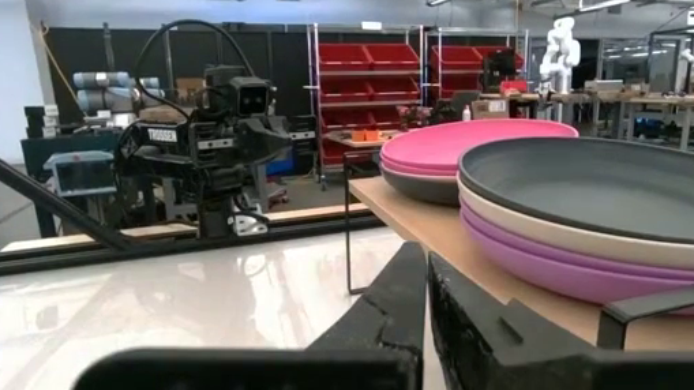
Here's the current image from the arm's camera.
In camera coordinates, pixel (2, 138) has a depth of 434cm.
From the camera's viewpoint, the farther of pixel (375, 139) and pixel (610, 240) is pixel (375, 139).
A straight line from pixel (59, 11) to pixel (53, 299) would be 503cm long.
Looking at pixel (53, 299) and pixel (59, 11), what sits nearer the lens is pixel (53, 299).
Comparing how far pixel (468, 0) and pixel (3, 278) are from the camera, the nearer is pixel (3, 278).
